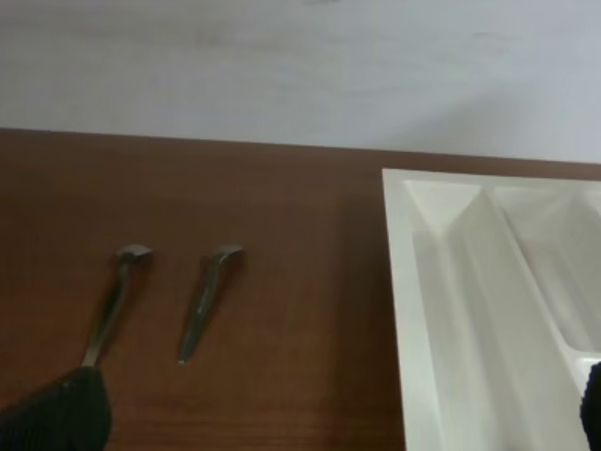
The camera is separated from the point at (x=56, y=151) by sixty centimetres.
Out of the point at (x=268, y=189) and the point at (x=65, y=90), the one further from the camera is the point at (x=65, y=90).
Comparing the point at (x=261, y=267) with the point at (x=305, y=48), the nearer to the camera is the point at (x=261, y=267).
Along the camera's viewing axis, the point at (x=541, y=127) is fifty-nine centimetres out.
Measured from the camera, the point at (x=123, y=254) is forty-two centimetres away.
